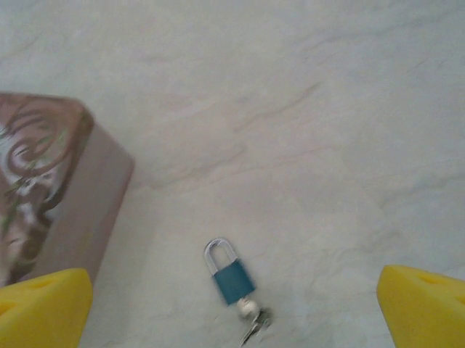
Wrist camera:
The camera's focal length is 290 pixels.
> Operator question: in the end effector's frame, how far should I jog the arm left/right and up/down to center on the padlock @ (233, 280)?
0.001 meters to the right; 0.087 meters down.
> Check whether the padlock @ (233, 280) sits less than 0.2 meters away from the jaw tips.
Yes.
